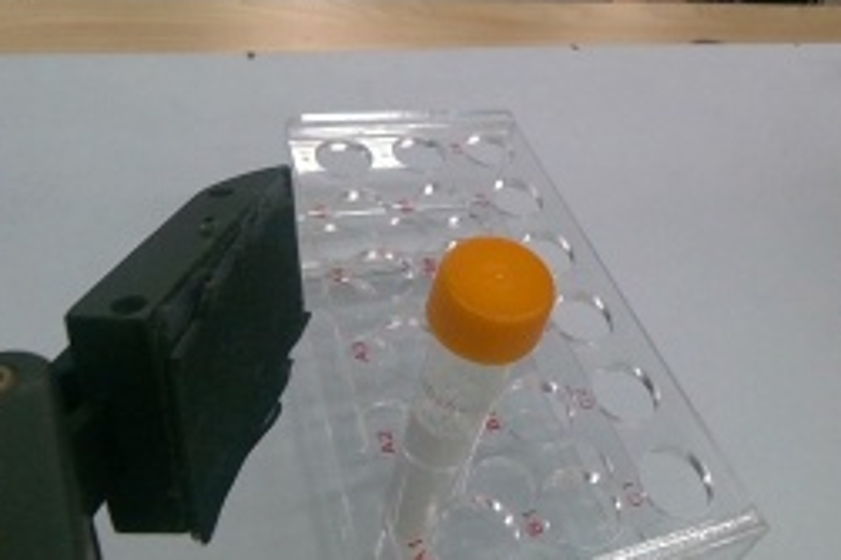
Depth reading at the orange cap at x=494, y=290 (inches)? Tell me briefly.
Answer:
5 inches, roughly.
